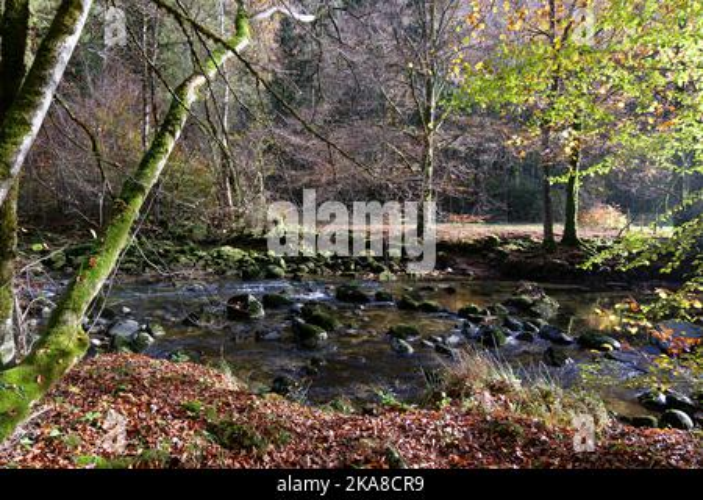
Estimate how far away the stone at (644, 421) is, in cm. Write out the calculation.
Opposite edges: (630, 421), (658, 421)
True size ≈ 35.5 cm
Apparent size = 658 - 630 = 28 px
Focal length ≈ 490 px
Distance = focal length * true size / apparent size = 490 * 35.5 / 28 = 621.2 cm
